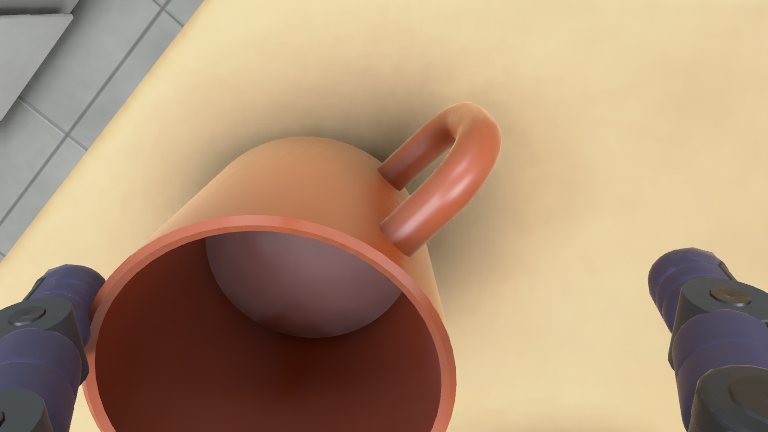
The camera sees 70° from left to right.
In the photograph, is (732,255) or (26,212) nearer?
(732,255)

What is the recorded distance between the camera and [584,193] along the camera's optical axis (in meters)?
0.20

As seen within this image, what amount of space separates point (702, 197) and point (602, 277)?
0.05m

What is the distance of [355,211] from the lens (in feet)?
0.43

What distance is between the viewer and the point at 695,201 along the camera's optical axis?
20.3 cm

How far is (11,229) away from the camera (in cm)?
107.5

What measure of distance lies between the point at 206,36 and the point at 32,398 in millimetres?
130

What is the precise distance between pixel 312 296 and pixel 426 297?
0.10m

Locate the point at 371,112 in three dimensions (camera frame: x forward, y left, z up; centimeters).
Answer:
(19.0, 0.4, 3.6)

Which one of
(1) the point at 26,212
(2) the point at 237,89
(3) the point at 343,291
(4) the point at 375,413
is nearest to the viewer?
(4) the point at 375,413

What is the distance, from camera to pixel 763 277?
214 mm

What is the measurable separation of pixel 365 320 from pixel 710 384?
143mm

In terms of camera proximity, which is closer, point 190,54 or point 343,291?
point 190,54

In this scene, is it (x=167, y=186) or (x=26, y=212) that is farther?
(x=26, y=212)

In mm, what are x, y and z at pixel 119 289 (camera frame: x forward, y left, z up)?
(119, 58, -16)

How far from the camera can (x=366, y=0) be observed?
0.582ft

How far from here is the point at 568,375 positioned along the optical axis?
231 millimetres

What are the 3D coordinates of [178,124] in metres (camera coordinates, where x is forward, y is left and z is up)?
(0.192, 0.072, 0.032)

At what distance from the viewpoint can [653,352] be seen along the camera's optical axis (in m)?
0.23

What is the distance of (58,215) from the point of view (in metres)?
0.20

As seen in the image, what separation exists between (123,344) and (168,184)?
0.245 feet

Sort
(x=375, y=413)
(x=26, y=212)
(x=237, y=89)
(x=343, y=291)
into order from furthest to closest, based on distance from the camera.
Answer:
1. (x=26, y=212)
2. (x=343, y=291)
3. (x=237, y=89)
4. (x=375, y=413)

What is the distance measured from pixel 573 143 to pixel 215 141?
12.7cm
